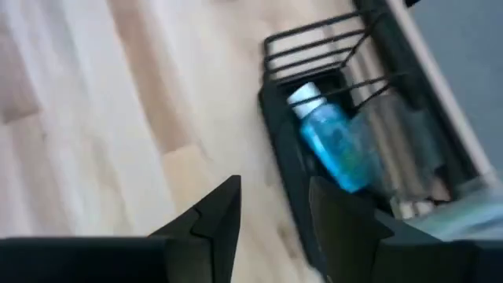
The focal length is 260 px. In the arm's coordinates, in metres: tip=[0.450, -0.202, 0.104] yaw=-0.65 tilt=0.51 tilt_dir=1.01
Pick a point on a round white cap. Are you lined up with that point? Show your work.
Round white cap: at (308, 91)
Spot straight below the gripper: (270, 184)
Gap right in the picture ≈ 0.028 m
Gap up in the picture ≈ 0.069 m
Picture right, in the arm's axes = (cos(yaw), sin(yaw)) = (cos(-0.65), sin(-0.65)) = (0.796, -0.605)
Picture up, in the arm's axes = (-sin(yaw), cos(yaw)) = (0.605, 0.796)
Move = gap right * picture right + gap up * picture up = 0.028 * (0.796, -0.605) + 0.069 * (0.605, 0.796) = (0.064, 0.038) m
Target = tip + move = (0.450, -0.202) + (0.064, 0.038) = (0.514, -0.164) m
Length of the move = sqrt(0.064^2 + 0.038^2) = 0.074 m
Lined up (within 0.02 m)? 0.074 >= 0.02, so no
